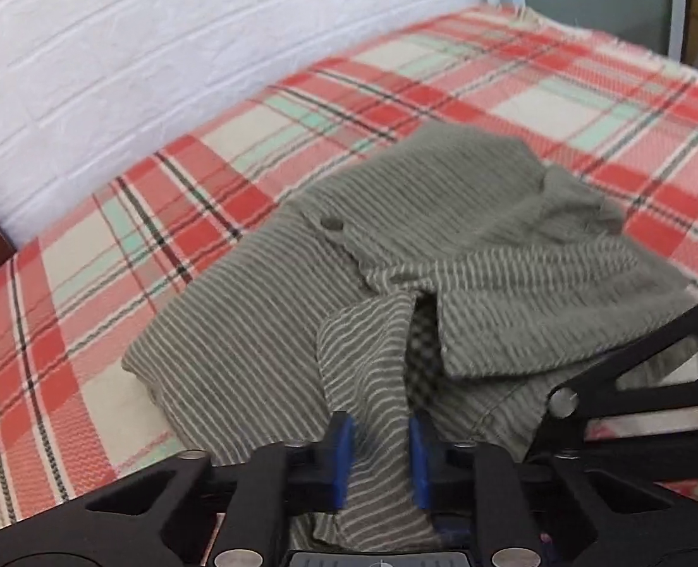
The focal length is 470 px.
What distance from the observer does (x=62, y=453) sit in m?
0.252

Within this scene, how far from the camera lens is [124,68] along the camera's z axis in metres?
0.452

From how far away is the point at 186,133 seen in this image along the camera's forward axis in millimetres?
492

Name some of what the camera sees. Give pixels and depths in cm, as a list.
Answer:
- plaid bedcover [62,274]: 38.0 cm
- striped shirt [485,274]: 18.8 cm

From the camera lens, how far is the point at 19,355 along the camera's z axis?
32.4cm

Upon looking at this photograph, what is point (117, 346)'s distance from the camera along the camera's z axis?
1.003ft

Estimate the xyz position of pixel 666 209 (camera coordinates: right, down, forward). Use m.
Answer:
(0.214, -0.054, 0.268)

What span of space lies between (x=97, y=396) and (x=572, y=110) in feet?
1.477

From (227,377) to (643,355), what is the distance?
0.165 meters

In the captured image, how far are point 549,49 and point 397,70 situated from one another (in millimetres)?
182

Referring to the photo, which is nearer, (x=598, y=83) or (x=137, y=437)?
(x=137, y=437)

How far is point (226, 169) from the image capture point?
0.416 m

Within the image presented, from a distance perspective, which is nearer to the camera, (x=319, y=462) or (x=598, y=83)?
(x=319, y=462)

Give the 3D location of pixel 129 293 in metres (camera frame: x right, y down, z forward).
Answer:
(-0.170, 0.006, 0.341)

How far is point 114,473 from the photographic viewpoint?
23.6cm

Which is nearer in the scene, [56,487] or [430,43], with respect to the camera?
[56,487]

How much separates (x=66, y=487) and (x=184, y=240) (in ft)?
0.689

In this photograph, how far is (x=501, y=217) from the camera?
0.215m
